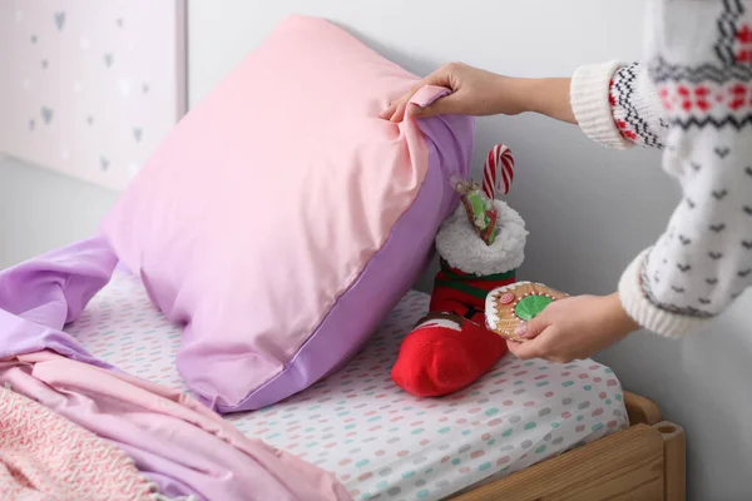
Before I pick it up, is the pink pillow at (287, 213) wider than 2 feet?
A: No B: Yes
A

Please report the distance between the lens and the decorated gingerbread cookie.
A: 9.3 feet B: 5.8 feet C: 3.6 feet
B

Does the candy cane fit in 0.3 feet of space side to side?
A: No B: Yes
B

